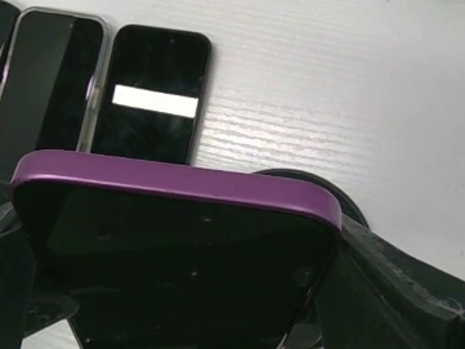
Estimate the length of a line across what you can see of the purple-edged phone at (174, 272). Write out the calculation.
Actual span ≈ 6.6 cm
Endpoints: (38, 255), (312, 290)
Span in pixels = sqrt((312 - 38)^2 + (290 - 255)^2) = 276 px
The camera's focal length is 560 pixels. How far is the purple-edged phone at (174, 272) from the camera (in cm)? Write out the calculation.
Distance from the camera = focal length * actual span / span in pixels = 560 * 6.6 / 276 = 13.4 cm
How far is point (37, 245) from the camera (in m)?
0.131
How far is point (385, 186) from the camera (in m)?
0.339
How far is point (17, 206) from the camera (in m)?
0.120
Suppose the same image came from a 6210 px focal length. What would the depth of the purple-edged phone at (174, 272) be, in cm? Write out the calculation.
Distance from the camera = focal length * actual span / span in pixels = 6210 * 6.6 / 276 = 148.5 cm
